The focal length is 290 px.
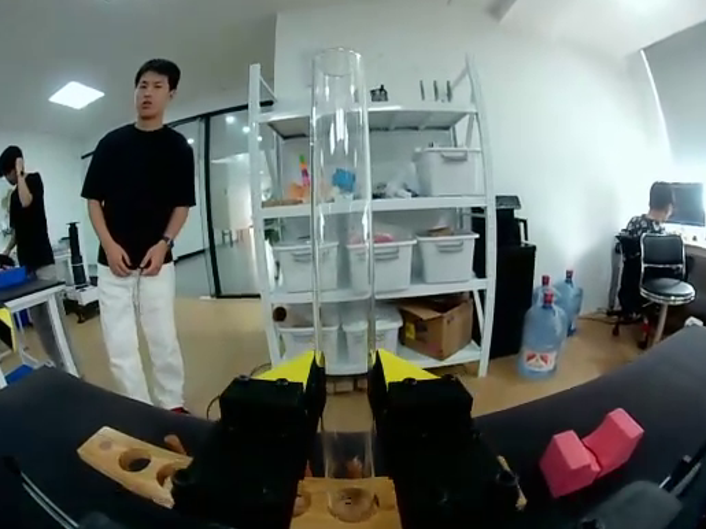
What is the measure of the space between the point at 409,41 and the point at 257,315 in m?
2.735

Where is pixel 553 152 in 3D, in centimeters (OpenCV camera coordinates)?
(145.6, -78.9, 161.9)

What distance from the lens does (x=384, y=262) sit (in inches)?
50.13

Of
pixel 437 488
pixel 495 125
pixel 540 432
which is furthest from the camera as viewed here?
pixel 495 125

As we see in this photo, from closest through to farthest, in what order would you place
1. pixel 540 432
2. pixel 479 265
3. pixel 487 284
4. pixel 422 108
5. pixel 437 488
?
pixel 437 488
pixel 540 432
pixel 422 108
pixel 487 284
pixel 479 265

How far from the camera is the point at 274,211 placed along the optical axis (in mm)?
1299

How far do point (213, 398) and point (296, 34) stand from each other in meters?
2.462

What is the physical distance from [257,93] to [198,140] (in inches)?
98.02

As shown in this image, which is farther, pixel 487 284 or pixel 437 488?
pixel 487 284

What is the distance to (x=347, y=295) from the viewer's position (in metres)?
0.096

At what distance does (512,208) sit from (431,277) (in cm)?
81.2

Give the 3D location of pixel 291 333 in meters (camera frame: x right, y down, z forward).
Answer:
(-0.316, 0.358, 1.441)

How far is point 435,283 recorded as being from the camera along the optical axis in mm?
1365

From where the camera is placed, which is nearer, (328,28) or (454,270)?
(454,270)

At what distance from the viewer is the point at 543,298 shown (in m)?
1.338

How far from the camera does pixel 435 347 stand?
4.706 feet

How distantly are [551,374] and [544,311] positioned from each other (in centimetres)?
39.2

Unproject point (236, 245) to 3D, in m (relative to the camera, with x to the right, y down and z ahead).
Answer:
(-1.405, -0.212, 3.299)

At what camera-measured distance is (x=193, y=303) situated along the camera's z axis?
3.120 m

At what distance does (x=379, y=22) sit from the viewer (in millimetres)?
1511

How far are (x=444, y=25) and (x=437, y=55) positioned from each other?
0.306 metres

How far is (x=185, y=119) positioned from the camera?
2.975m
